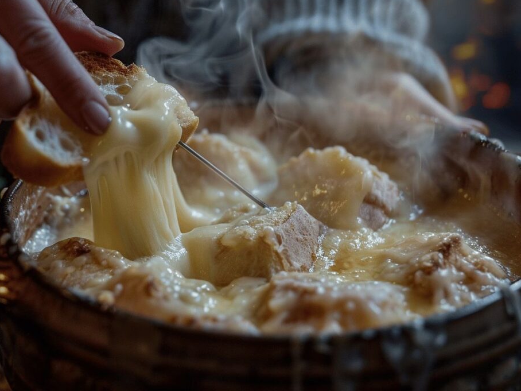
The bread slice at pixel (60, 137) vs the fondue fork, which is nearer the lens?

The bread slice

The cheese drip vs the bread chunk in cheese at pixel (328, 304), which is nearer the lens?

The bread chunk in cheese

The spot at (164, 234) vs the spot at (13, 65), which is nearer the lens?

The spot at (13, 65)

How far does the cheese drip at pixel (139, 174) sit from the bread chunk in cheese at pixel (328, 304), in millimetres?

110 mm

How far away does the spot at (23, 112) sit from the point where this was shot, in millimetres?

340 mm

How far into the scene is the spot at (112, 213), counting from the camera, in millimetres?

378 mm

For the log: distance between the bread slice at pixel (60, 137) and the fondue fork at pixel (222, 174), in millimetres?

98 mm

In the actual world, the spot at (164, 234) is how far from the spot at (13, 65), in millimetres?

99 mm

